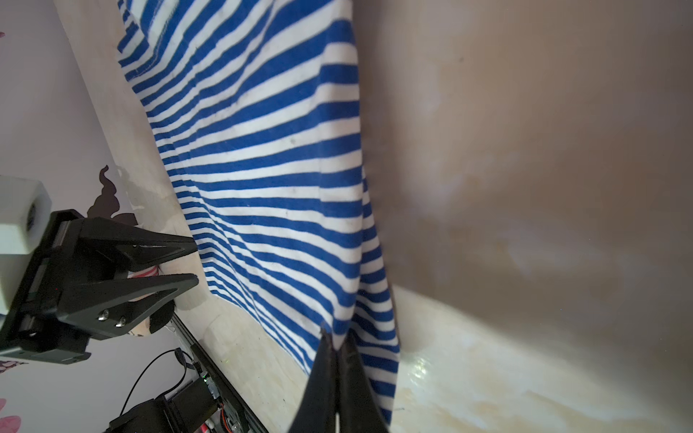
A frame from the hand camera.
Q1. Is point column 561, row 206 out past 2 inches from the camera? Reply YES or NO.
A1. YES.

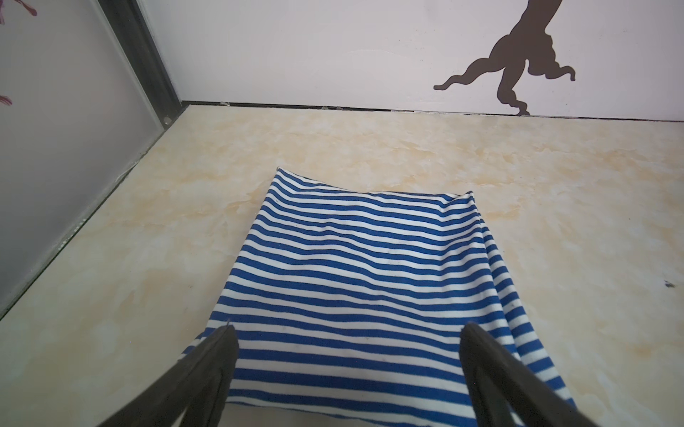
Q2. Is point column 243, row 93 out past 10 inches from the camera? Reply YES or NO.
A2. YES.

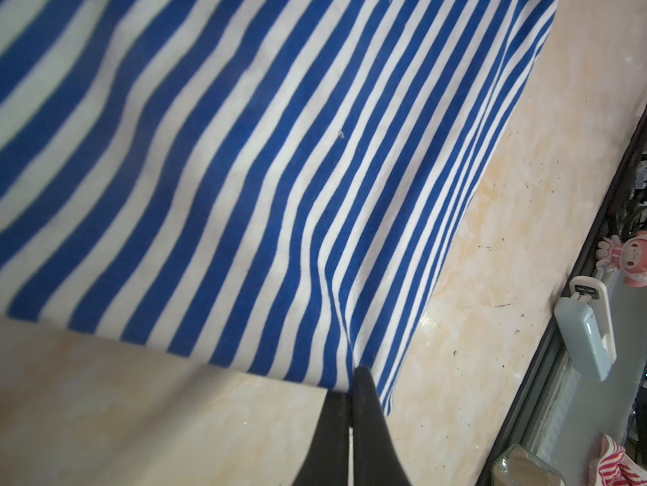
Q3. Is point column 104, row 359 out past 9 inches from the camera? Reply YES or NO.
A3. NO.

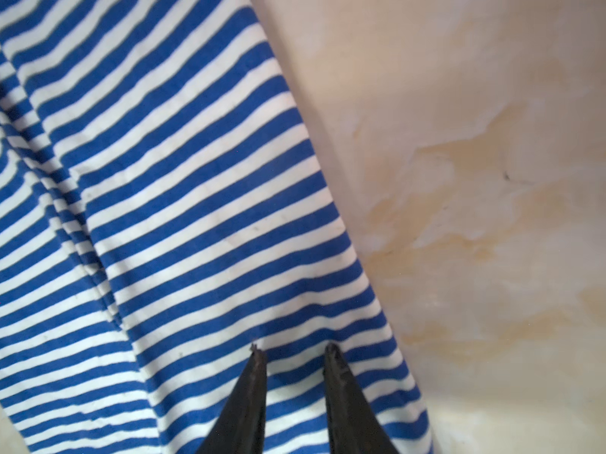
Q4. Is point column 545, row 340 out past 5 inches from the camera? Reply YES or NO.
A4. NO.

